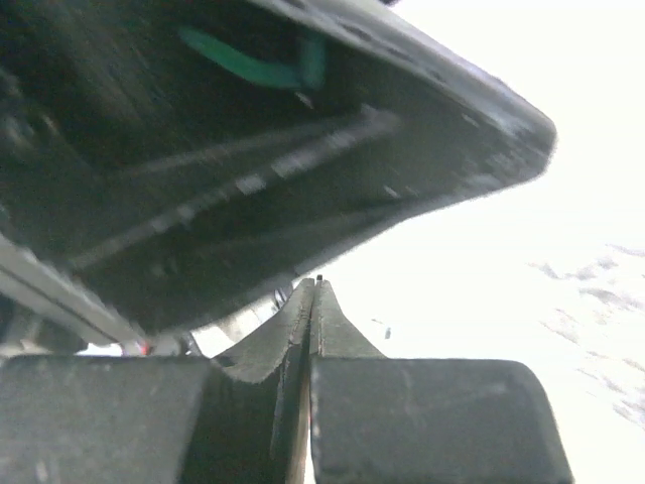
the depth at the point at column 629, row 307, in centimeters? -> 15.7 cm
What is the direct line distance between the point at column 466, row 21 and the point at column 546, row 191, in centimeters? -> 9.9 cm
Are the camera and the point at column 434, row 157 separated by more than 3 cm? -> yes
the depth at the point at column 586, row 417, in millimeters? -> 167 mm
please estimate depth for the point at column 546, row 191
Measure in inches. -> 7.0 in
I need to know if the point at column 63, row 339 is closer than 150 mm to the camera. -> yes
